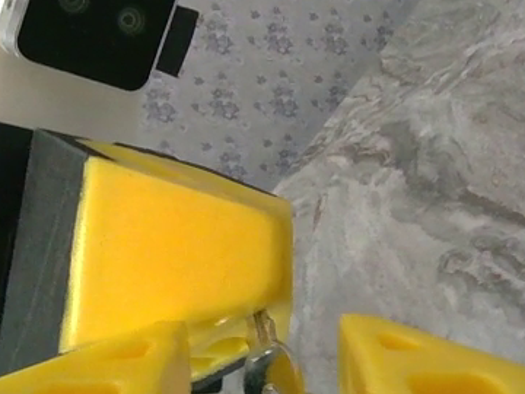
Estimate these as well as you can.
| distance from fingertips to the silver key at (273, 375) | 0.5 cm. |
